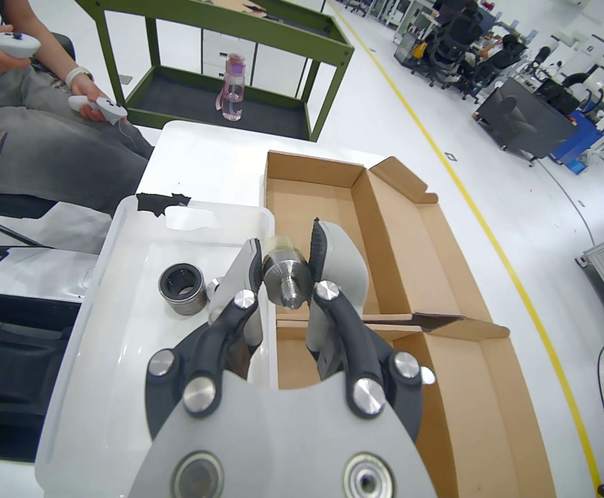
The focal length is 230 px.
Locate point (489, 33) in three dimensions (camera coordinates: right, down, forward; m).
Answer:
(3.263, -3.444, 3.276)

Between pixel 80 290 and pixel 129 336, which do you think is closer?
pixel 129 336

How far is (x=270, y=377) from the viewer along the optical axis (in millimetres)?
222

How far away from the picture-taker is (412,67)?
365.6 centimetres

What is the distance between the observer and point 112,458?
0.23 metres

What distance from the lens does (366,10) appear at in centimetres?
485.2

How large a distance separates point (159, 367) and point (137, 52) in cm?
280.7

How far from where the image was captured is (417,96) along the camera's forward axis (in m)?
2.96

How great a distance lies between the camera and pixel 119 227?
0.27 meters

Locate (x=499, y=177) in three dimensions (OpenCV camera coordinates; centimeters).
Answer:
(224.0, -69.1, 231.3)

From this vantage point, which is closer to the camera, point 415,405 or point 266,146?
point 415,405

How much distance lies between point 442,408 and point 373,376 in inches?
12.25

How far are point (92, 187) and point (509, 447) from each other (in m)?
0.96

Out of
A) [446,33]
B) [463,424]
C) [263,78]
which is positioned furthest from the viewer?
[446,33]

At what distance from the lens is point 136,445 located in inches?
9.38

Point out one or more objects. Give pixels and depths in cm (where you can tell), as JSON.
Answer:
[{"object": "cardboard box", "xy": [311, 207], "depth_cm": 47.4}, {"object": "plastic tray", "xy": [100, 250]}, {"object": "metal stud", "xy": [282, 277]}]

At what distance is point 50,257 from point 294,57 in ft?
6.31

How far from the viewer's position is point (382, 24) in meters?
5.31
